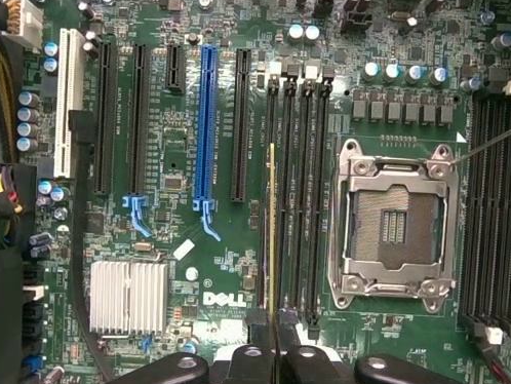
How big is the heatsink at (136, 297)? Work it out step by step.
Physical span ≈ 4.5 cm
Edges: (90, 297), (166, 297)
Span in pixels = 166 − 90 = 76 px
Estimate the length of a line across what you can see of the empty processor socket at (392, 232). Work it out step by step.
Physical span ≈ 8.3 cm
Edges: (390, 296), (396, 159)
Span in pixels = √((396 − 390)² + (296 − 159)²) = 137 px
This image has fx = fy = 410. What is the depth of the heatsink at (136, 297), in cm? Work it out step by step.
Depth = focal length × physical span ÷ span in pixels = 410 × 4.5 ÷ 76 = 24.3 cm
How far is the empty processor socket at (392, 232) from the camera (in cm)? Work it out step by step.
Depth = focal length × physical span ÷ span in pixels = 410 × 8.3 ÷ 137 = 24.8 cm
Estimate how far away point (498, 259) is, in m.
0.24
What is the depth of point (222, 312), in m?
0.25
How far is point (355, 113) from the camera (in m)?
0.24
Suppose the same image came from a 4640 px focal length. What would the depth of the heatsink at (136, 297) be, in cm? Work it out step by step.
Depth = focal length × physical span ÷ span in pixels = 4640 × 4.5 ÷ 76 = 274.7 cm
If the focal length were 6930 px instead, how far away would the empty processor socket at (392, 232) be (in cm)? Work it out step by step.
Depth = focal length × physical span ÷ span in pixels = 6930 × 8.3 ÷ 137 = 419.8 cm
